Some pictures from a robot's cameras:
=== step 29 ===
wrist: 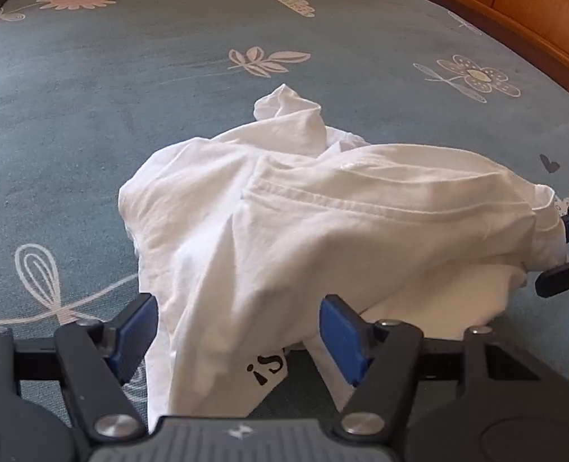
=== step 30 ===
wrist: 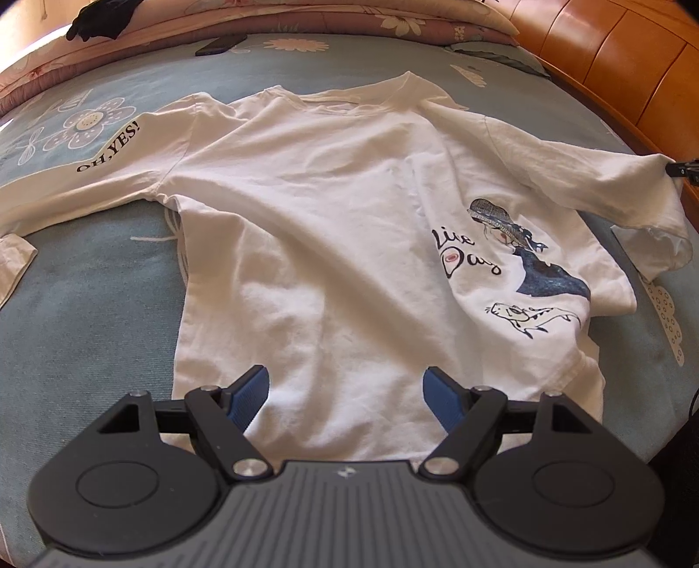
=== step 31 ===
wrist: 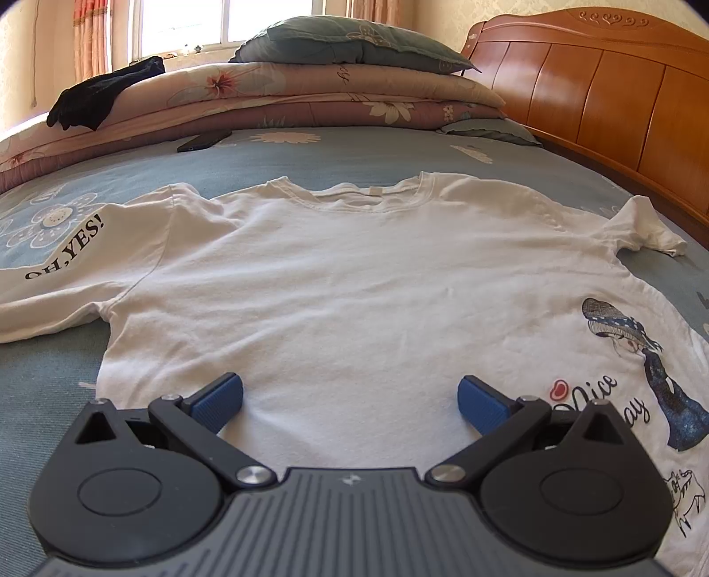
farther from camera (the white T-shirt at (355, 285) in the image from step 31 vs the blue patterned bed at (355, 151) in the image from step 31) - The blue patterned bed
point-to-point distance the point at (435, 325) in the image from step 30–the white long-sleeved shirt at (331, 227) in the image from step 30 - 0.103 metres
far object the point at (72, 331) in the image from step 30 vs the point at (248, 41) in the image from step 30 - The point at (248, 41) in the image from step 30
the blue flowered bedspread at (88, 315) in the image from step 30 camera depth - 0.185 metres
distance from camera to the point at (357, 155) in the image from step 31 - 0.519 metres
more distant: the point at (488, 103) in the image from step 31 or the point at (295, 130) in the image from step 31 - The point at (488, 103) in the image from step 31
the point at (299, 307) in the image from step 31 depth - 0.196 metres
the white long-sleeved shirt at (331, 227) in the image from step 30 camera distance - 0.236 metres
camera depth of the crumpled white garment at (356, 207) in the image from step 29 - 0.182 metres
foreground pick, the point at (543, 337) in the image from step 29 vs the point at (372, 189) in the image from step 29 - The point at (372, 189) in the image from step 29
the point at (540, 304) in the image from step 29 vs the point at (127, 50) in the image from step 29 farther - The point at (127, 50) in the image from step 29
